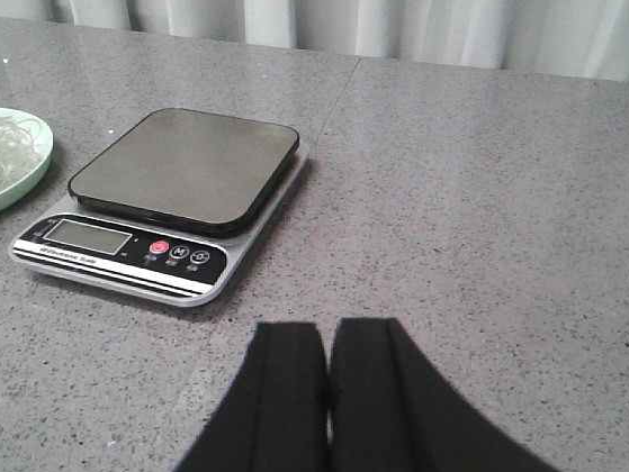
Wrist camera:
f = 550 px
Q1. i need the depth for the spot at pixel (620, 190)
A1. 45.6cm

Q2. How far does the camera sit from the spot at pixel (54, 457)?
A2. 27.3cm

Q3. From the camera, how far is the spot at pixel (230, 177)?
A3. 40.3cm

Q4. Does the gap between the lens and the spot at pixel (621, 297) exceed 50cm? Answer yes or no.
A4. no

